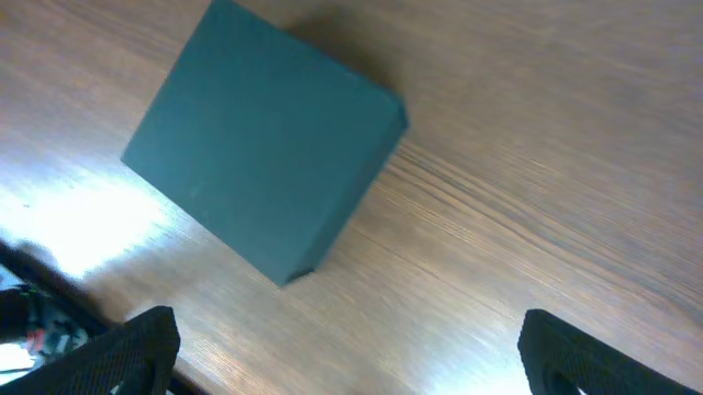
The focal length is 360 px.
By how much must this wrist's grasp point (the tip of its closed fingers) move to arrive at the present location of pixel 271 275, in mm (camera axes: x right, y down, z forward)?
(-64, 32, 203)

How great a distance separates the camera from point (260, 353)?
38.7 cm

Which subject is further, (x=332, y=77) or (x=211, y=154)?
(x=211, y=154)

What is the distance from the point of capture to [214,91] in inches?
12.56

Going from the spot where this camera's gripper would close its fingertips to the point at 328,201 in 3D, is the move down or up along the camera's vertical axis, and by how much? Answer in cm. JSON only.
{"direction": "up", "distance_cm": 3.1}

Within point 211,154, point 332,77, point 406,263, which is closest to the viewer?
point 332,77

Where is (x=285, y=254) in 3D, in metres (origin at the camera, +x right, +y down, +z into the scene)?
(-0.053, 0.048, 0.296)

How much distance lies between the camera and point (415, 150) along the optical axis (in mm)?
359

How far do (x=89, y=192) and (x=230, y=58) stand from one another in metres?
0.29

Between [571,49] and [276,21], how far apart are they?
306 mm

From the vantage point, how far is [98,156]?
17.81 inches

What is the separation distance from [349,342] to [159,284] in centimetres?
23.7

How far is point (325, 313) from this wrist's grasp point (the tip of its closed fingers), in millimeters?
292

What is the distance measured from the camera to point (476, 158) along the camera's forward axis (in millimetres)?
345

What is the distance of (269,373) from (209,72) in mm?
313

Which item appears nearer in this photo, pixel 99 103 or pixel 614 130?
pixel 614 130

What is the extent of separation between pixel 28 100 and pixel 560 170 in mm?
665

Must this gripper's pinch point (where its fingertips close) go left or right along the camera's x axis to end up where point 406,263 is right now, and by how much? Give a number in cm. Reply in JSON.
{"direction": "right", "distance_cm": 5.9}

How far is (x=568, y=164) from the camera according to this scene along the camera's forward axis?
32.6 cm

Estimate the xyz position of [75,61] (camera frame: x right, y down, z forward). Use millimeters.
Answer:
(-363, -179, 469)

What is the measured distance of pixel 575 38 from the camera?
330mm

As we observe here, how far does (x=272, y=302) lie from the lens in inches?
15.23

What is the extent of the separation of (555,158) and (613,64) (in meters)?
0.10

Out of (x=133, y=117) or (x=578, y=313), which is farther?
(x=133, y=117)

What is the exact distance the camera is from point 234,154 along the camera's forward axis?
12.25 inches

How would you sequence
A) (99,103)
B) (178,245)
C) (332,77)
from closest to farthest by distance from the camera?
1. (332,77)
2. (178,245)
3. (99,103)

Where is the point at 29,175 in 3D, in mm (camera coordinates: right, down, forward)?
(-432, -29, 478)
